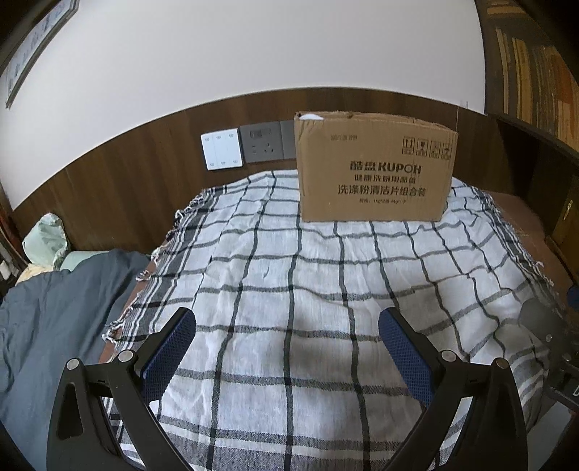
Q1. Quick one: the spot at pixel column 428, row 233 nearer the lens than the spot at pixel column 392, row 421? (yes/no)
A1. No.

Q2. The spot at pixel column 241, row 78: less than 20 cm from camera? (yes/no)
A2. No.

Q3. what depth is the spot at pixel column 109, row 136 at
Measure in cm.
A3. 45.4

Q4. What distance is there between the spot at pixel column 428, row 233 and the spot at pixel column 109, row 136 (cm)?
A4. 83.0

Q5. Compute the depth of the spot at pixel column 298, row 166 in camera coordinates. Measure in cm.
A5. 28.5

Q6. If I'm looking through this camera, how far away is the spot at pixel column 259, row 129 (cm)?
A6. 42.1

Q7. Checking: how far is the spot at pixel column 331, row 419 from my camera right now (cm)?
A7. 13.2

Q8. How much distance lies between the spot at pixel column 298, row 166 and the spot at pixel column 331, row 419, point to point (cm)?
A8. 28.4

